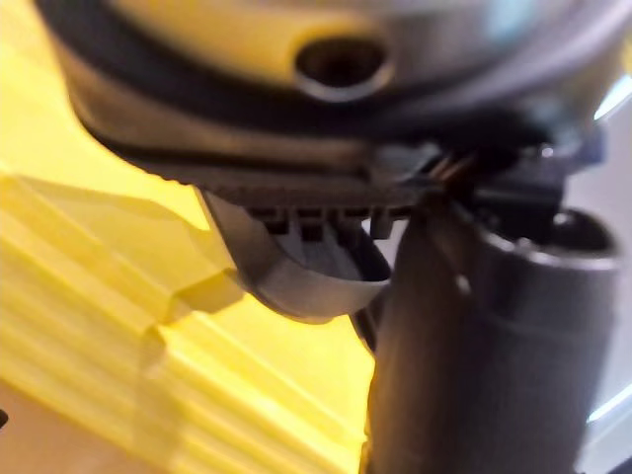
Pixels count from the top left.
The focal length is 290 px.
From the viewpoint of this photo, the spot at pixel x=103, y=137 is 53 millimetres away.
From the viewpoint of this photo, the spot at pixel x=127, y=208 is 123 millimetres away.
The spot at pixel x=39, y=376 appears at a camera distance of 99 millimetres.
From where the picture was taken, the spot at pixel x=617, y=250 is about 44 millimetres away.
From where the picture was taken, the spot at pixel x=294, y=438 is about 127 millimetres away.
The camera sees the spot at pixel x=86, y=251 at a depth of 99 millimetres.
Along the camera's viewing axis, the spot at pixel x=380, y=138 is 51 millimetres out.
